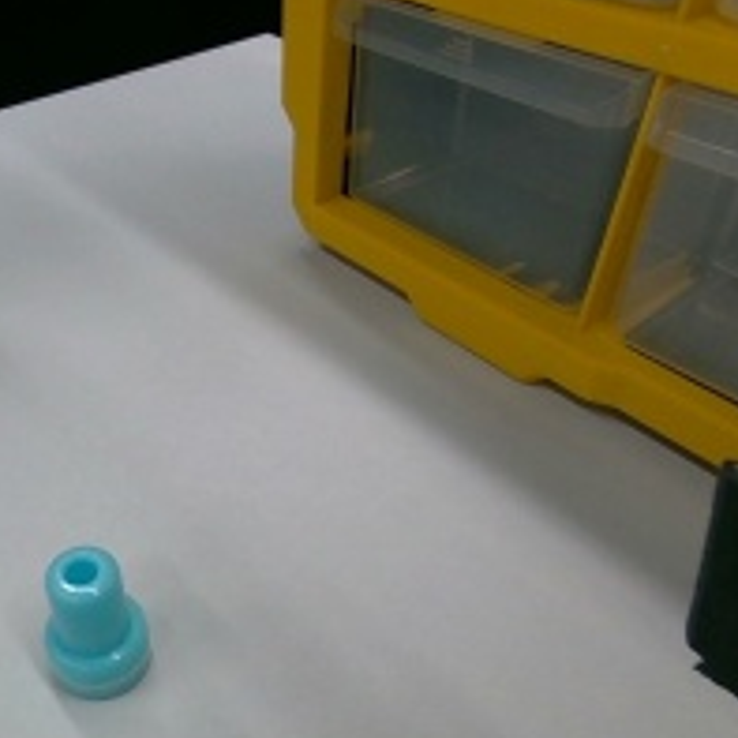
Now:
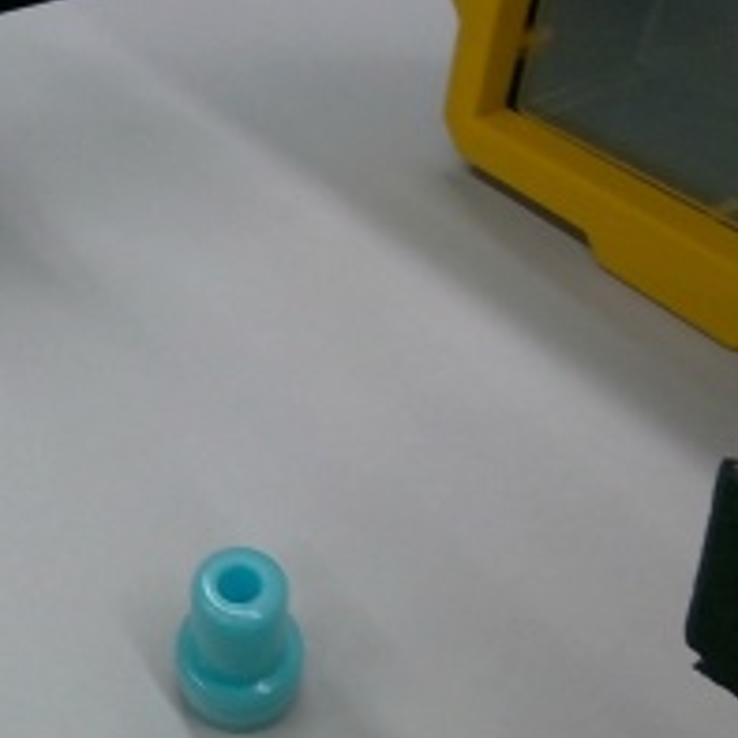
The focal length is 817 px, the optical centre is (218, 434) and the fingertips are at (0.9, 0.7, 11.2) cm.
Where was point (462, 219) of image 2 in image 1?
[312, 288]
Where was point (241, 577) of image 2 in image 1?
[83, 565]
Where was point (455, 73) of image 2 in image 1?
[296, 169]
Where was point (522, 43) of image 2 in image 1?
[346, 144]
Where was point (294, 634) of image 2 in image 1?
[136, 613]
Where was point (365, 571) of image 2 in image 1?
[208, 570]
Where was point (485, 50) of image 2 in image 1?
[316, 151]
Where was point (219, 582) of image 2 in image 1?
[66, 571]
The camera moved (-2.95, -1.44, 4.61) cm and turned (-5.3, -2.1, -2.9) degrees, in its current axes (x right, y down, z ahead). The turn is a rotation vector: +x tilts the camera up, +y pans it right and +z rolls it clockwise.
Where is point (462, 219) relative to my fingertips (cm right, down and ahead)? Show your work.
Match in image 1: (312, 288)
Lens distortion: small
Without the rotation = (312, 288) rotated by (5.3, 2.1, 2.9) degrees = (354, 213)
Parallax in x = 354 − 462 = -108 px
Pixels from centre = 354 − 218 = 136 px
Depth = (focal length × move right − pixels from centre × move ahead) ÷ parallax = (817 × (-2.95) − 136 × 4.61) ÷ (-108) = (-2410.15 − 626.96) ÷ (-108) = -3037.11 ÷ (-108) = 28.1 cm
Right of the camera = (x − centre x) × depth ÷ focal length = (462 − 218) × 28.1 ÷ 817 = 8.4 cm
Down from the camera = (y − centre y) × depth ÷ focal length = (219 − 434) × 28.1 ÷ 817 = -7.4 cm
From the fingertips = (right, down, depth) − fingertips = (8.4, -7.4, 28.1) − (0.9, 0.7, 11.2) = (7.5, -8.1, 16.9) cm
Between the fingers? no
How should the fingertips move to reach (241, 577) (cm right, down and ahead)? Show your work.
Match in image 1: (83, 565)
Lens distortion: small
Without the rotation = (83, 565) rotated by (5.3, 2.1, 2.9) degrees = (110, 482)
Parallax in x = 110 − 241 = -131 px
Pixels from centre = 110 − 218 = -108 px
Depth = (focal length × move right − pixels from centre × move ahead) ÷ parallax = (817 × (-2.95) − (-108) × 4.61) ÷ (-131) = (-2410.15 − (-497.88)) ÷ (-131) = -1912.27 ÷ (-131) = 14.6 cm
Right of the camera = (x − centre x) × depth ÷ focal length = (241 − 218) × 14.6 ÷ 817 = 0.4 cm
Down from the camera = (y − centre y) × depth ÷ focal length = (577 − 434) × 14.6 ÷ 817 = 2.6 cm
From the fingertips = (right, down, depth) − fingertips = (0.4, 2.6, 14.6) − (0.9, 0.7, 11.2) = (-0.5, 1.9, 3.4) cm
Between the fingers? no
